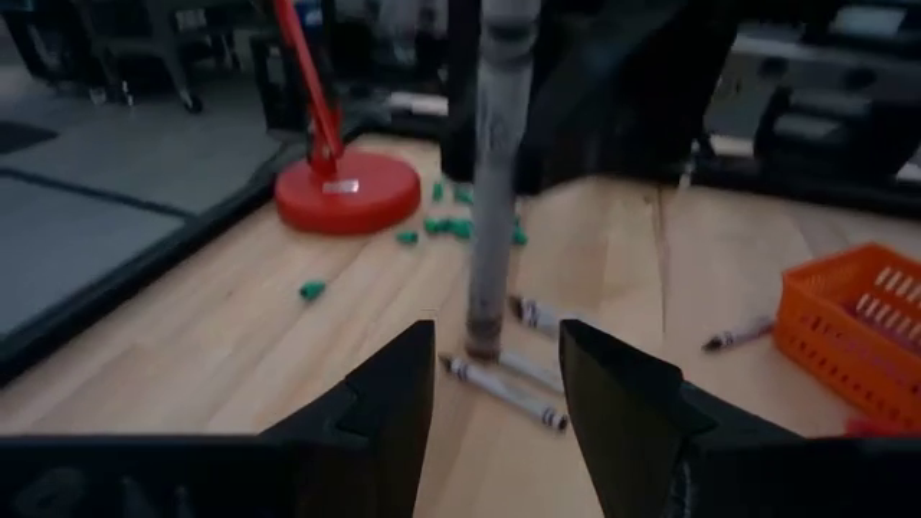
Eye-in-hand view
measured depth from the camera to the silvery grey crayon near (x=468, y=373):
12.0 inches.
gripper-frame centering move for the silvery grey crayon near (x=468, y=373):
Left 0.3 inches; down 4.6 inches.
